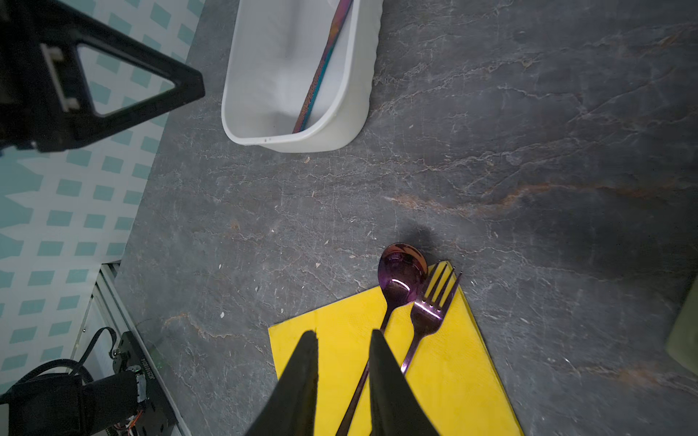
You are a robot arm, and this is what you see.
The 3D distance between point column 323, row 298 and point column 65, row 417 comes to 0.34m.
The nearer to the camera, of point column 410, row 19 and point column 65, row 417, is point column 410, row 19.
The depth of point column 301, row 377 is 0.07m.
